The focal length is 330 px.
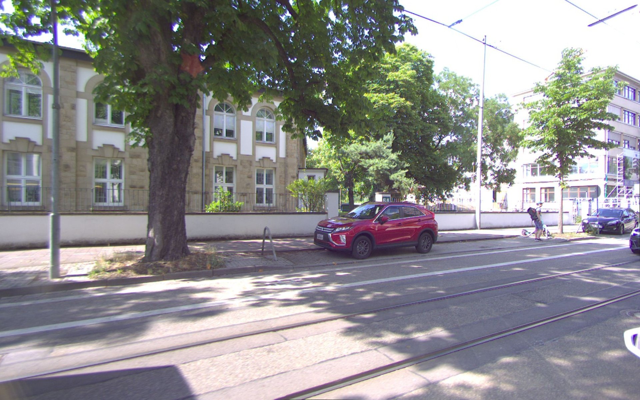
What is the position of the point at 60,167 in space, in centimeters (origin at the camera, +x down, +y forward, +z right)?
(-152, 1474, -1175)

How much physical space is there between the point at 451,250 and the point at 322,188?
19.8ft

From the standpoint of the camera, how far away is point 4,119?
1390 cm

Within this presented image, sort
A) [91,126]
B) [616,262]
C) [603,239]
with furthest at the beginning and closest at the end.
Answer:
1. [91,126]
2. [603,239]
3. [616,262]

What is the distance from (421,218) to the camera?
11.1 m

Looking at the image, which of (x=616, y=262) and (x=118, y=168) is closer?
(x=616, y=262)

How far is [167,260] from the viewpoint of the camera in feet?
24.6

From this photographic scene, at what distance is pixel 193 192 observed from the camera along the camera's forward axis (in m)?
17.5

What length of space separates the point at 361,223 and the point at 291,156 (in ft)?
38.0

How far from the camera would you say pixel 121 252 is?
8.30 metres

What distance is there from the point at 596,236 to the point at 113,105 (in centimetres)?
2015

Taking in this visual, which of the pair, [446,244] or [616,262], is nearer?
[616,262]

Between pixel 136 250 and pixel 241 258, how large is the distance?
3.12 meters

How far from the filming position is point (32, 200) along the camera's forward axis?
14.5m

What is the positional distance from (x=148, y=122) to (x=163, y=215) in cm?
204

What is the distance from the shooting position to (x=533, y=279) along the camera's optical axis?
660 centimetres

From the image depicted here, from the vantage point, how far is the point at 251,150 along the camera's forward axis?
19181mm

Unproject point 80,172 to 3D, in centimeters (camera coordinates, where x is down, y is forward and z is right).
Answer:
(-133, 1518, -1118)

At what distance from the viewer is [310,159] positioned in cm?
6352

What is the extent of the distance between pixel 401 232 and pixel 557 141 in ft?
36.5

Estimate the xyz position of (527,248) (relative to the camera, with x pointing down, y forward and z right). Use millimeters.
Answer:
(1553, 11491, 7167)

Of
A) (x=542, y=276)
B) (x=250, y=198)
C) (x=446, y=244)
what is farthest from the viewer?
(x=250, y=198)

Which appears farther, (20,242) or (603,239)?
(603,239)
